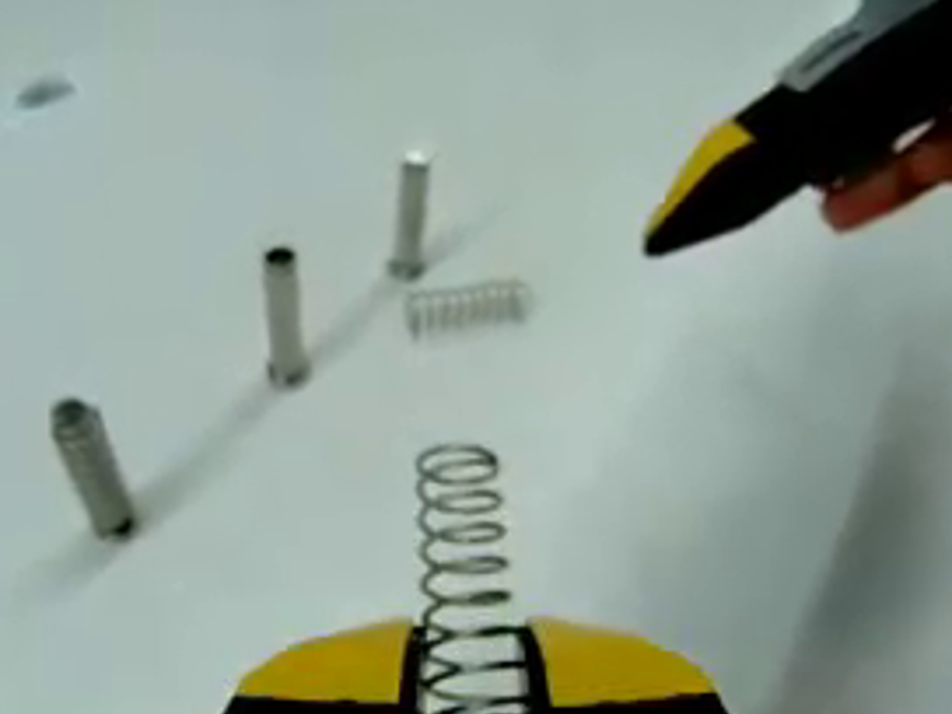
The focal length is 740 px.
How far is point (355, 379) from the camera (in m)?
0.278
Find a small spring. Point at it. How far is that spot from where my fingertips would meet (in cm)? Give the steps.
Where the fingertips would meet: pixel (473, 623), depth: about 11.6 cm
Small spring: pixel (484, 302), depth: about 31.9 cm
Ahead = object depth - fingertip depth = 31.9 - 11.6 = 20.3 cm
Right of the fingertips: about 1.0 cm
Down from the fingertips: about -4.7 cm
Distance = sqrt(ahead^2 + right^2 + down^2) = sqrt(20.3^2 + 1.0^2 + (-4.7)^2) = 20.9 cm
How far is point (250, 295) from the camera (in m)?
0.308
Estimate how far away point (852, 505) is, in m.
0.247
